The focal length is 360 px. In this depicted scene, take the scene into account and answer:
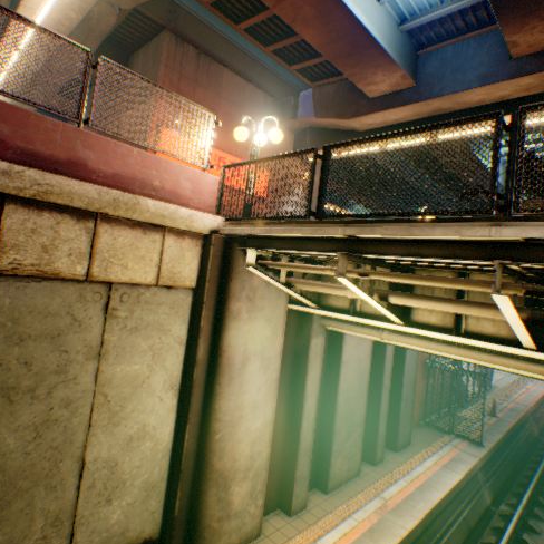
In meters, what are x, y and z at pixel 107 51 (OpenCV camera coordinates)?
(-7.82, -10.48, 15.95)

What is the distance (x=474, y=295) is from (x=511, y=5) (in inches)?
390

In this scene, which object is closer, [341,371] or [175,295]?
[175,295]

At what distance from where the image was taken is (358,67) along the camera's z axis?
1380cm

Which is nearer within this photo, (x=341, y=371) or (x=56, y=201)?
(x=56, y=201)

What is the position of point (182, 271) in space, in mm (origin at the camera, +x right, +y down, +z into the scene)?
(-1687, -31, 6622)

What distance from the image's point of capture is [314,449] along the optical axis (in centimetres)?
956

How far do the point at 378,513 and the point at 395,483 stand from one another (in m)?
1.69

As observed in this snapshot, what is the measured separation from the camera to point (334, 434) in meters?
9.54

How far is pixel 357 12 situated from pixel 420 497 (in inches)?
566

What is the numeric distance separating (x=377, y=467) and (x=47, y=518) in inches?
351

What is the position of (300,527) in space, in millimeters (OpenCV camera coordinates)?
(588, 5438, 8082)

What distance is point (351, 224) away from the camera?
5.09 meters

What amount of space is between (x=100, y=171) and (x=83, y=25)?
1104 centimetres

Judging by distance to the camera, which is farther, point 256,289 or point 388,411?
point 388,411

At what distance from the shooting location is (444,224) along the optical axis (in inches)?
168

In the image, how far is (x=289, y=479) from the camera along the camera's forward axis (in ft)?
27.9

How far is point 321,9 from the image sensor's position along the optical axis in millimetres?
10906

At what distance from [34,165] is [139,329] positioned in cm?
302

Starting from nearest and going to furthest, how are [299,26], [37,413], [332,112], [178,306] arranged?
[37,413], [178,306], [299,26], [332,112]

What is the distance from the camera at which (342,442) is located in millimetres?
9855

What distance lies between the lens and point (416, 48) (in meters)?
14.5

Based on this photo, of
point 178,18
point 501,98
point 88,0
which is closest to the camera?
point 88,0
